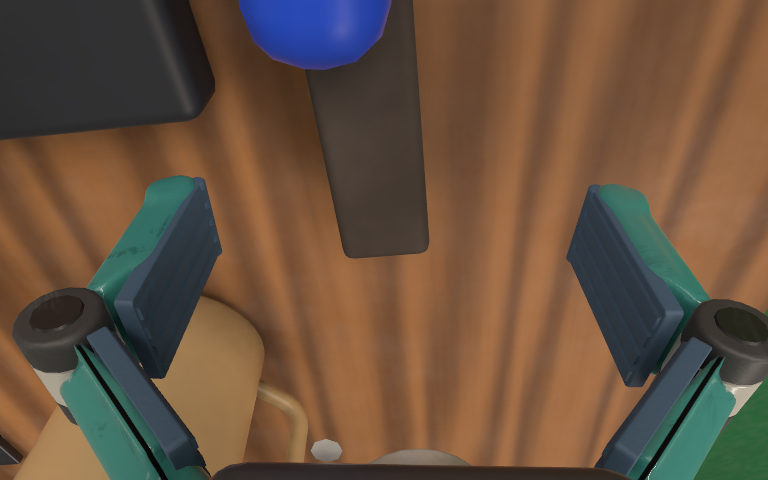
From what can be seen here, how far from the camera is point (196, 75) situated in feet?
0.686

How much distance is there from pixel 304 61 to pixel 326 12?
17 mm

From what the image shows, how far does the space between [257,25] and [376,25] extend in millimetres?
31

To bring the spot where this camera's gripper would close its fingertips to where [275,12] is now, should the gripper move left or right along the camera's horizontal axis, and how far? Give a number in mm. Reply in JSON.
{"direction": "left", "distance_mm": 30}

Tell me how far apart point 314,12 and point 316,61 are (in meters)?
0.015

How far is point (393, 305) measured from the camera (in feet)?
1.086

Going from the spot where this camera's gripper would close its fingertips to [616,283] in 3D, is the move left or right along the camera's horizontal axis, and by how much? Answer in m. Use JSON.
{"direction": "right", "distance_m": 0.048}

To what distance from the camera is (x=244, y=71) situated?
23.3 centimetres

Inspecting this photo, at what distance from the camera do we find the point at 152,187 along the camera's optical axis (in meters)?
0.122

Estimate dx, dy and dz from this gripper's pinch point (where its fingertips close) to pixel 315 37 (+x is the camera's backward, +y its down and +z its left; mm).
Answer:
(7, -45, 21)

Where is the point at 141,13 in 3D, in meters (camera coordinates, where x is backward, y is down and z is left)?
(-0.184, -0.082, 0.088)

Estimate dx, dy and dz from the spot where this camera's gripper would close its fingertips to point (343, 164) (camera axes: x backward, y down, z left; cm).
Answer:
(-6.4, -2.4, 1.9)

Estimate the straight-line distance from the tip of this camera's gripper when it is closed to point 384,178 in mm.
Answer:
71

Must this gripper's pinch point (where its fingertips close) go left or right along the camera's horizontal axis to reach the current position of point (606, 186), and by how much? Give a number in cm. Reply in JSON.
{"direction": "right", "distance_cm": 5.2}

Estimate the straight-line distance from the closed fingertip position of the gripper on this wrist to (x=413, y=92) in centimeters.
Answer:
6.6

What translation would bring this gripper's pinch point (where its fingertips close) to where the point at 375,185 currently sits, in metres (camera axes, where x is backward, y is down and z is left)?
(-0.070, -0.016, 0.007)

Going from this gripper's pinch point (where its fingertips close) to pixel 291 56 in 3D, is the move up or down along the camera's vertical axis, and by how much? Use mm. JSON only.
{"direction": "up", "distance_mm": 43}

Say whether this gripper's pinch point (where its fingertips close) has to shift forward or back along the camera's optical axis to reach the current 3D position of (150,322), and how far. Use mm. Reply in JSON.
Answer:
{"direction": "back", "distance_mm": 35}

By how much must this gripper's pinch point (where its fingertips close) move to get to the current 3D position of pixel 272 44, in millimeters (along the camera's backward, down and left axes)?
(3, -45, 32)

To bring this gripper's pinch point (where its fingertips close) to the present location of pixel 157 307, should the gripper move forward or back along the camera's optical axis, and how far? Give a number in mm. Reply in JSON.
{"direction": "back", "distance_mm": 32}
